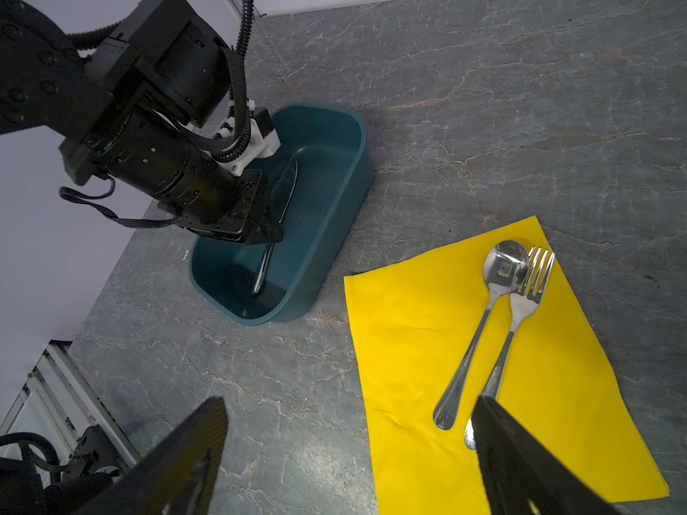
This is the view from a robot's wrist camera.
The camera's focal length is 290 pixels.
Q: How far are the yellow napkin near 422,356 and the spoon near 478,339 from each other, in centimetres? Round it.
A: Close to 5cm.
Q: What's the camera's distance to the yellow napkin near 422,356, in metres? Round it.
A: The yellow napkin near 422,356 sits about 0.27m away.
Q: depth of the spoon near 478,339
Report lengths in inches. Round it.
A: About 10in.
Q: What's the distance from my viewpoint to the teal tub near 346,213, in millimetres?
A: I'd estimate 309mm.
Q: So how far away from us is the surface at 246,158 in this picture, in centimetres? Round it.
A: That's 30cm.
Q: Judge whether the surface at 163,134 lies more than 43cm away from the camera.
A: no
